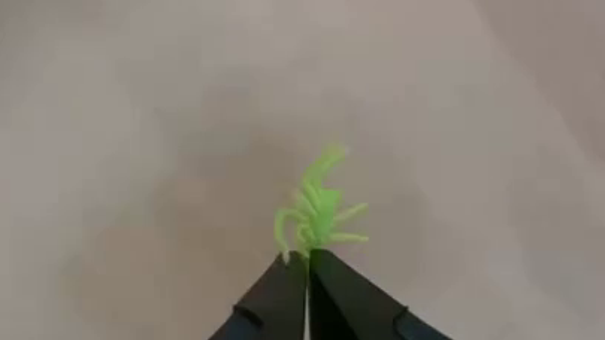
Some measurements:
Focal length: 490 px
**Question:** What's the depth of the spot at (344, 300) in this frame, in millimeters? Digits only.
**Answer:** 79

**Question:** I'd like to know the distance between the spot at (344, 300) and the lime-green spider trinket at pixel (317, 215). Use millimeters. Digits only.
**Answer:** 61

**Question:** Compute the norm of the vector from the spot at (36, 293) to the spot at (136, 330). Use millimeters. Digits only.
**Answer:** 30

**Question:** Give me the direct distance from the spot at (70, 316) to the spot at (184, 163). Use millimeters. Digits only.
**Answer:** 55

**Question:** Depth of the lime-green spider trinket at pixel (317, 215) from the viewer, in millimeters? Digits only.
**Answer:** 140

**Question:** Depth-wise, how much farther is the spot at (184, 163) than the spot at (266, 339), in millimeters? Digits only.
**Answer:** 69

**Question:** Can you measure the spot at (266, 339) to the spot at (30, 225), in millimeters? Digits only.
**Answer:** 96

